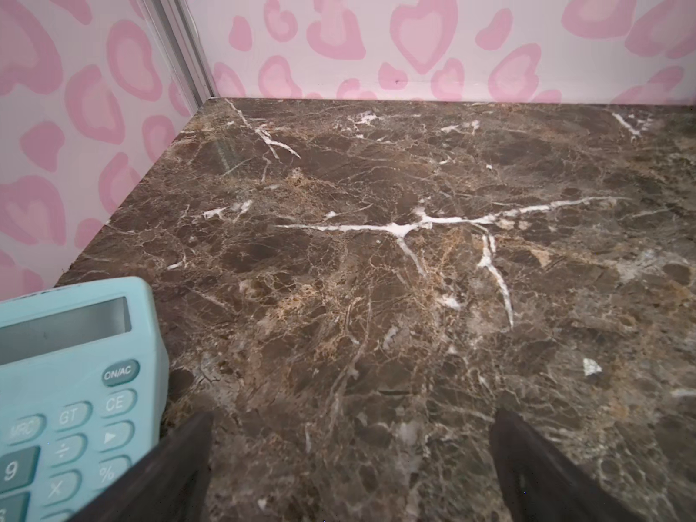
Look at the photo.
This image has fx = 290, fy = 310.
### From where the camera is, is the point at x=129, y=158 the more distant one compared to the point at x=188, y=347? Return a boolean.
true

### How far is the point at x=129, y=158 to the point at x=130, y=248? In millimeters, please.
137 mm

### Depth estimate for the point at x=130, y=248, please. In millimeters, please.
242 mm

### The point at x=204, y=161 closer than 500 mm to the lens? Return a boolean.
true

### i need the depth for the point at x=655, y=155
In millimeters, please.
270 mm

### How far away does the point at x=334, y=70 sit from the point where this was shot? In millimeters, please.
358 mm

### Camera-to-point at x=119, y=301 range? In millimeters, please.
160 mm

